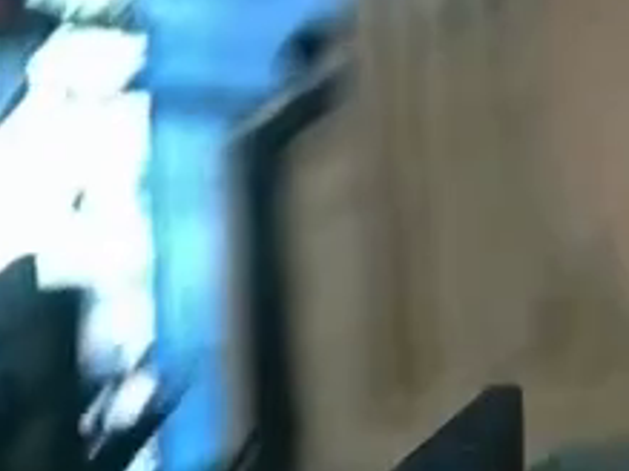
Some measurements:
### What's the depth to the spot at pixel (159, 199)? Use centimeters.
~359.5 centimeters

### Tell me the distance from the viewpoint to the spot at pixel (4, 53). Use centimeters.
~351.0 centimeters

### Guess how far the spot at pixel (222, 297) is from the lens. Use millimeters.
~989 millimeters

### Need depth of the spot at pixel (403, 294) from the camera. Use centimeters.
~70.0 centimeters

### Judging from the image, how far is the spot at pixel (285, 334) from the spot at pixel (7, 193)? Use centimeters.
~278.1 centimeters

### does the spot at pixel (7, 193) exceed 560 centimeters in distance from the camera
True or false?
False

